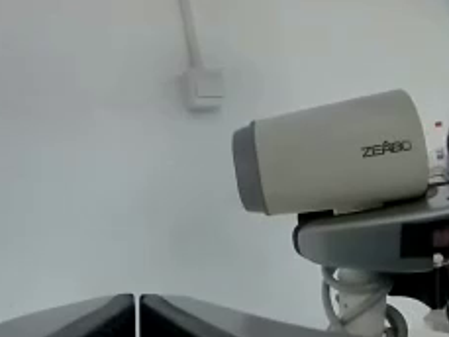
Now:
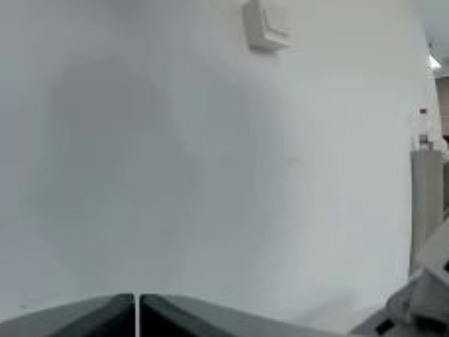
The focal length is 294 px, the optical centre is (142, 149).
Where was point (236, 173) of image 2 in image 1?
[175, 216]
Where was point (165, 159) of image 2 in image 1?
[109, 209]
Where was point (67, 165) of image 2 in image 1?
[37, 216]
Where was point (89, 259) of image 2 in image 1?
[53, 276]
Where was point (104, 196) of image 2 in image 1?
[63, 236]
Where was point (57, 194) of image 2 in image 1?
[31, 234]
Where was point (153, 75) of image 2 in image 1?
[98, 149]
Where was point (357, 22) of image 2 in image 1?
[344, 47]
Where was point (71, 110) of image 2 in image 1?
[38, 181]
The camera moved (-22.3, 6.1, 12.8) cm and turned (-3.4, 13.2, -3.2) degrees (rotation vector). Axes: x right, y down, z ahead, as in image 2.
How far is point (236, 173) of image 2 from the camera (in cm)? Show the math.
In image 1: (175, 216)
Lens distortion: small
Corrected for the turn = (175, 216) rotated by (3.4, -13.2, 3.2) degrees = (104, 198)
Parallax in x = 104 - 236 = -132 px
Pixels from centre = 104 - 142 = -38 px
Depth = (focal length × move right - pixels from centre × move ahead) / parallax = (294 × (-22.3) - (-38) × 12.8) / (-132) = (-6556.2 - (-486.4)) / (-132) = -6069.8 / (-132) = 46.0 cm
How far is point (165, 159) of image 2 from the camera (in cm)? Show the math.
In image 1: (109, 209)
Lens distortion: small
Corrected for the turn = (109, 209) rotated by (3.4, -13.2, 3.2) degrees = (35, 190)
Parallax in x = 35 - 165 = -130 px
Pixels from centre = 35 - 142 = -107 px
Depth = (focal length × move right - pixels from centre × move ahead) / parallax = (294 × (-22.3) - (-107) × 12.8) / (-130) = (-6556.2 - (-1369.6)) / (-130) = -5186.6 / (-130) = 39.9 cm
